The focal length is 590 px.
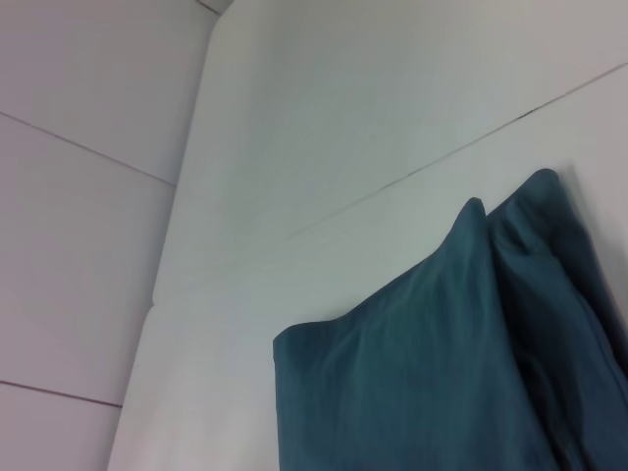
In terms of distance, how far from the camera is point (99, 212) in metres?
0.97

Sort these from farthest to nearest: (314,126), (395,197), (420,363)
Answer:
(314,126)
(395,197)
(420,363)

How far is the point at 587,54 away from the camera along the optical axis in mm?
390

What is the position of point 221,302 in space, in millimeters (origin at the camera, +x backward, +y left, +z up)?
(-730, 121, -79)

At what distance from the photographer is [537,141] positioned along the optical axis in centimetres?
39.9

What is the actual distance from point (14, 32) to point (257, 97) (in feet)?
1.35

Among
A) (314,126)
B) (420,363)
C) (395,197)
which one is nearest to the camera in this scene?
(420,363)

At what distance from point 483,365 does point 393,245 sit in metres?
0.15

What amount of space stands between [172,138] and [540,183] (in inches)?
33.00

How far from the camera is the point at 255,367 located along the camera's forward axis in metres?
0.60

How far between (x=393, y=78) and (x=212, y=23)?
72.9 centimetres

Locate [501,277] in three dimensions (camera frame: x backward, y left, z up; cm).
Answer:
(-36.0, -11.0, -2.4)

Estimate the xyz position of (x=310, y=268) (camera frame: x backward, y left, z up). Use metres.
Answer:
(-0.583, 0.009, -0.030)

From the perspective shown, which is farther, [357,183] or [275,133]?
[275,133]

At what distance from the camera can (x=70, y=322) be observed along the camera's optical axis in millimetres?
900

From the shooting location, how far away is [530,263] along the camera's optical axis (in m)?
0.35

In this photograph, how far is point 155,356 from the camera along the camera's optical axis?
0.85 metres

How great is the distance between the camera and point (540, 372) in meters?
0.33

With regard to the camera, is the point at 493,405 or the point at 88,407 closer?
the point at 493,405

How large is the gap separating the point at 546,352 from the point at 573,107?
6.38 inches

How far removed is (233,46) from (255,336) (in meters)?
0.62

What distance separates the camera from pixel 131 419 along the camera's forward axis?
33.42 inches

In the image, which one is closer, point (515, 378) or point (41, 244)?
point (515, 378)
